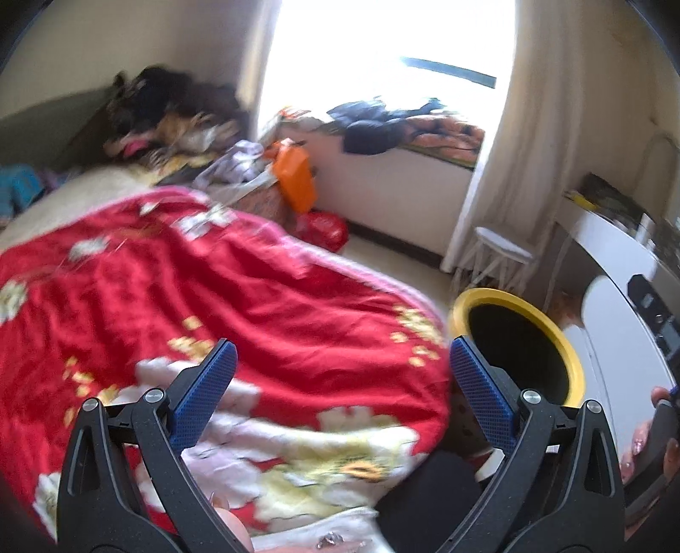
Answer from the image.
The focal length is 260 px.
In three-dimensional space, how far apart are the spot at 488,223 and the spot at 435,193? Answer in a sentence.
The distance of the spot at 488,223 from the spot at 435,193 is about 36.9 cm.

If I'm looking through this camera, how far away is the bed @ 213,298? Answer in a sentence.
The distance between the lens and the bed @ 213,298 is 29.9 cm.

checking depth order, the spot at 435,193 or the spot at 488,223 nearer the camera? Answer in a sentence.
Looking at the spot at 435,193 and the spot at 488,223, what sits nearer the lens is the spot at 488,223.

Does the camera see the spot at 341,261 at a greater distance than the spot at 503,175?
No.

From this vantage point, how far off is the spot at 442,432? Answer in a sentence.
Judging by eye, the spot at 442,432 is 23.0 cm from the camera.

please estimate depth for the spot at 468,272
Answer in a sentence.
The distance from the camera to the spot at 468,272 is 128.4 cm.

How far away from the viewer does the spot at 256,304 sit? Answer in a sentence.
The spot at 256,304 has a depth from the camera of 31.6 cm.

